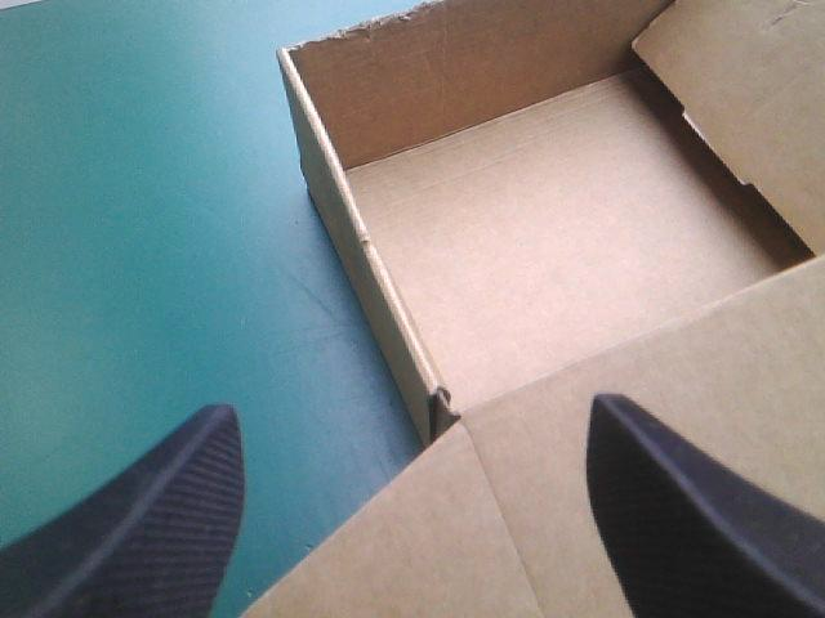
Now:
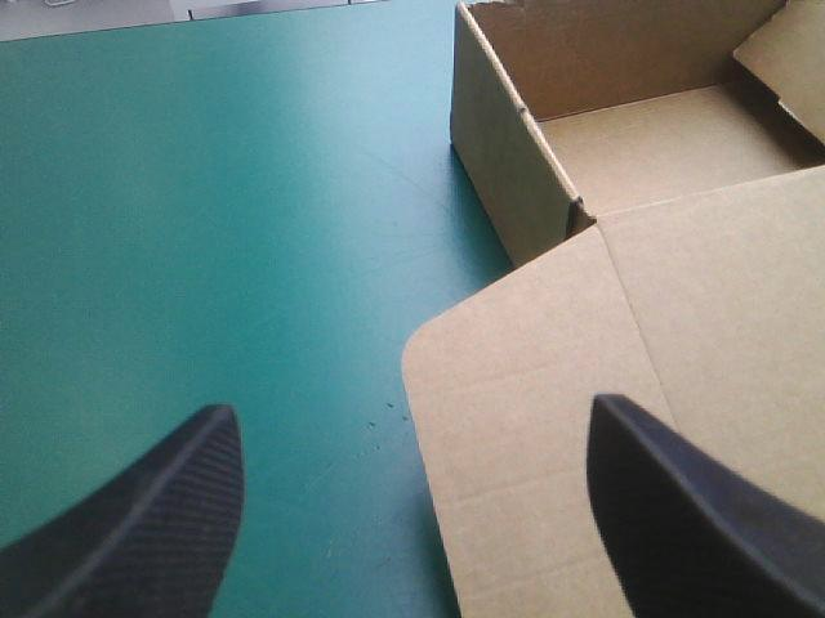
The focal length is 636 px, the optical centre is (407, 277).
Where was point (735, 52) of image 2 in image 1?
[634, 43]
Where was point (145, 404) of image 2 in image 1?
out of view
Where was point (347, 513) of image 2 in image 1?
out of view
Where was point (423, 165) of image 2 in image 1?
[278, 226]
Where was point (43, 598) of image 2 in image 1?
on the gripper
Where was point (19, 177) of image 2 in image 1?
out of view
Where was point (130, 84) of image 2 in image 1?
out of view
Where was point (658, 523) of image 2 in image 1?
on the gripper
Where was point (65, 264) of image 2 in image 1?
out of view
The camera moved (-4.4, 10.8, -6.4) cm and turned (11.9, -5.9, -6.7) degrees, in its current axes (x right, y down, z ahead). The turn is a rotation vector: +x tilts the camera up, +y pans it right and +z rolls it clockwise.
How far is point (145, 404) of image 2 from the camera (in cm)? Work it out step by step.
Match in image 1: out of view, so can't triangulate
Estimated depth ~ 29.8 cm
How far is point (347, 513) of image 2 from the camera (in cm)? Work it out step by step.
Match in image 1: out of view, so can't triangulate
Estimated depth ~ 26.0 cm
